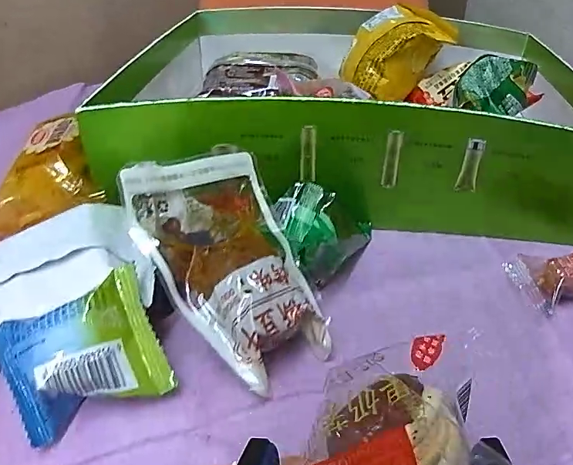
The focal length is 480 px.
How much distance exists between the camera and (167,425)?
6.05 inches

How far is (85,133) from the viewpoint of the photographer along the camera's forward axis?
0.212 meters

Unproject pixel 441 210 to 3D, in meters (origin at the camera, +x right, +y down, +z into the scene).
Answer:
(0.074, -0.012, 0.222)

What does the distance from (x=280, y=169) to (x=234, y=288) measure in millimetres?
75

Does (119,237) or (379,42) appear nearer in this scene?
(119,237)

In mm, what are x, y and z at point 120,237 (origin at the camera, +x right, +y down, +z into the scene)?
(-70, 0, 193)

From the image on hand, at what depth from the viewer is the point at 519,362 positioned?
0.547 feet

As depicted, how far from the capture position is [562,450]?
0.440 ft

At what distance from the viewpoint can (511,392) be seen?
0.511 feet

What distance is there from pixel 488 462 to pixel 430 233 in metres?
0.163

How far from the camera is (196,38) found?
0.373 meters

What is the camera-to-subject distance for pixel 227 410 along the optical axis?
15.8 centimetres

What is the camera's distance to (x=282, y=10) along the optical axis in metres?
0.361

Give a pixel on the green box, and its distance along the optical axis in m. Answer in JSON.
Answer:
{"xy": [373, 171], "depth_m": 0.213}

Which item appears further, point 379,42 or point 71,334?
point 379,42

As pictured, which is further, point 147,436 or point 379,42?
point 379,42

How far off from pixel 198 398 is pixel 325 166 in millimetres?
114

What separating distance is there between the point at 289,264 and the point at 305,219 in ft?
0.073

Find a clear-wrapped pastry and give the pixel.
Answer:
(389, 464)
